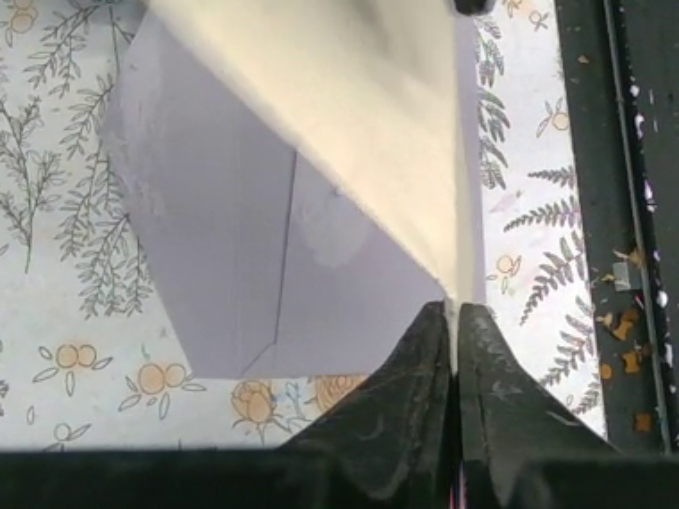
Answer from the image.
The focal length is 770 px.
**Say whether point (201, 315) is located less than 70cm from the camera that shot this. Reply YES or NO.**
YES.

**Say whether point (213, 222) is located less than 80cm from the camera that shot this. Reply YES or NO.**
YES.

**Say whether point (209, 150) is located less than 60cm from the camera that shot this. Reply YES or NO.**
YES.

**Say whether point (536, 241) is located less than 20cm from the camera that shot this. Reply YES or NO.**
NO.

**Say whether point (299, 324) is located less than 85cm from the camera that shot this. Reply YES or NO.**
YES.

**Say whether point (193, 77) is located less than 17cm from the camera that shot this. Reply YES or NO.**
NO.

